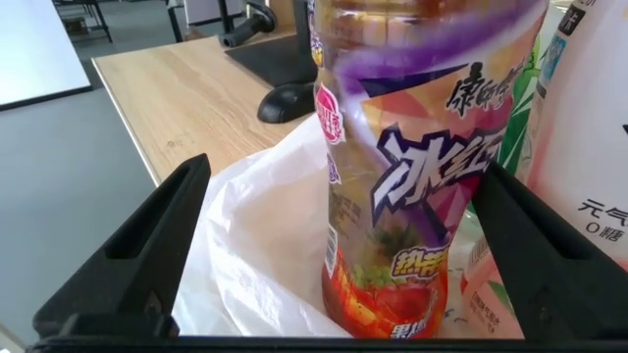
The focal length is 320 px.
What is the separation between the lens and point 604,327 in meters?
0.06

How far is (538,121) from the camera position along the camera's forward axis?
0.10m

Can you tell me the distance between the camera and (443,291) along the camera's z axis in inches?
5.36

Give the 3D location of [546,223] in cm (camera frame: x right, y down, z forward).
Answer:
(6.2, 1.2, 8.4)

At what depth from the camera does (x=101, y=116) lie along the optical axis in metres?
2.37

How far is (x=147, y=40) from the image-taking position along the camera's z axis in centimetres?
321.3

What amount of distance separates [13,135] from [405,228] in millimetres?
3058

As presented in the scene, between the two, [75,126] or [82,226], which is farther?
[75,126]

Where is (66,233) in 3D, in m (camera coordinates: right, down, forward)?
(-1.149, 0.265, 1.465)

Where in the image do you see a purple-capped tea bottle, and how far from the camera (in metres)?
[393,196], 0.091 metres

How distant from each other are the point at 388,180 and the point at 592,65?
5.6cm

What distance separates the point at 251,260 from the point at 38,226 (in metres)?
1.88

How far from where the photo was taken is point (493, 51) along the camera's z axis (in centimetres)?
6.6

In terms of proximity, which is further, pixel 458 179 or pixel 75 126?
pixel 75 126

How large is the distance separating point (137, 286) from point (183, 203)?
3.1 centimetres

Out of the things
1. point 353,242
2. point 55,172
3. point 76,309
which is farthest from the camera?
point 55,172

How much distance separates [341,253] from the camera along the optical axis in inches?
5.07

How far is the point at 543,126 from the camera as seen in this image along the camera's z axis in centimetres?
9.3
